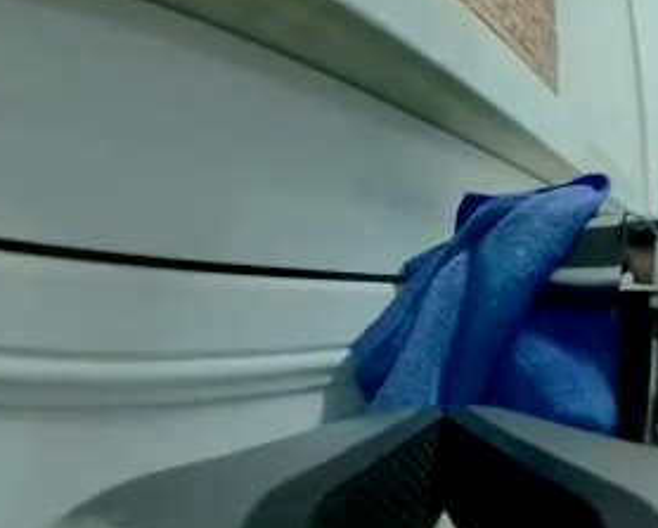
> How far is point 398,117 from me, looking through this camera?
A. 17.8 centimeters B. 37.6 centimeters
A
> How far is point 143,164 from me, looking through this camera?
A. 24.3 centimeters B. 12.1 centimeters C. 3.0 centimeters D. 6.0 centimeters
B
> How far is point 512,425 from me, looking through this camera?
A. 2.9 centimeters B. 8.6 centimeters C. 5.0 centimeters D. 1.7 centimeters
B
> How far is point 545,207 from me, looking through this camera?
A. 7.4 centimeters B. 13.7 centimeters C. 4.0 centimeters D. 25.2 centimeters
B
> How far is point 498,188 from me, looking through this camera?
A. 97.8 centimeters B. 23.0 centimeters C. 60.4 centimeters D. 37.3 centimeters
B
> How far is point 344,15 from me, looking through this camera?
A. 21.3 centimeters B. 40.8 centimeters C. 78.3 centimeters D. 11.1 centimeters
D
